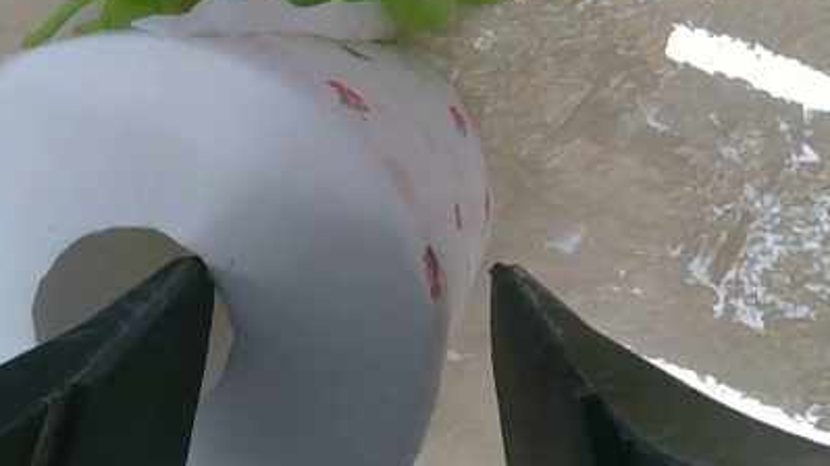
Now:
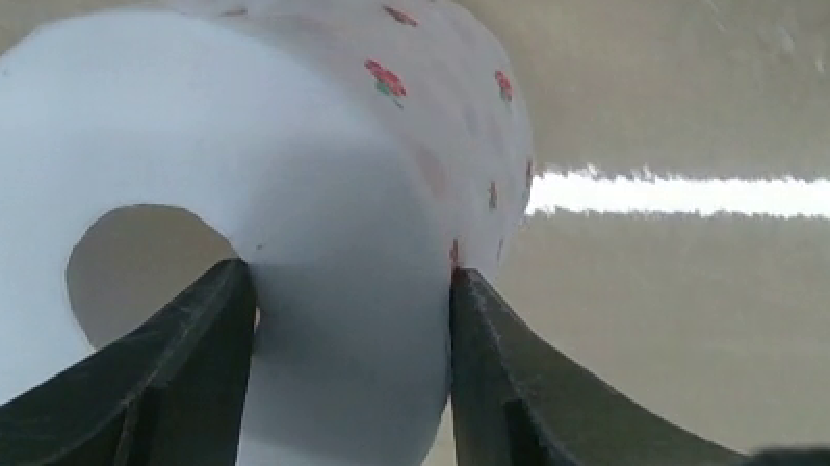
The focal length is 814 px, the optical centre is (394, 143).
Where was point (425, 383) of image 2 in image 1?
moved
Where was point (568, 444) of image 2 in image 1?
on the gripper
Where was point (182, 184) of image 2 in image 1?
moved
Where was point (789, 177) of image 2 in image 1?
out of view
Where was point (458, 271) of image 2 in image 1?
on the gripper
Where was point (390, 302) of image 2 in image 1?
moved
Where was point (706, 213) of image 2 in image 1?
out of view
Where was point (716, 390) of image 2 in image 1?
out of view
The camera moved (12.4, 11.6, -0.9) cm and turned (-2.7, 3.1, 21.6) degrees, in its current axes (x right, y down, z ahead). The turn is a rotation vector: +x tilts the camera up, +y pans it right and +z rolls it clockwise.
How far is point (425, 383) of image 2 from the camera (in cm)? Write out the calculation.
In image 1: it moved, so can't triangulate
Estimated depth ~ 13.5 cm
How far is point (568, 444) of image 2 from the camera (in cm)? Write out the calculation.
In image 1: it moves with the camera, so can't triangulate
Estimated depth ~ 6.9 cm
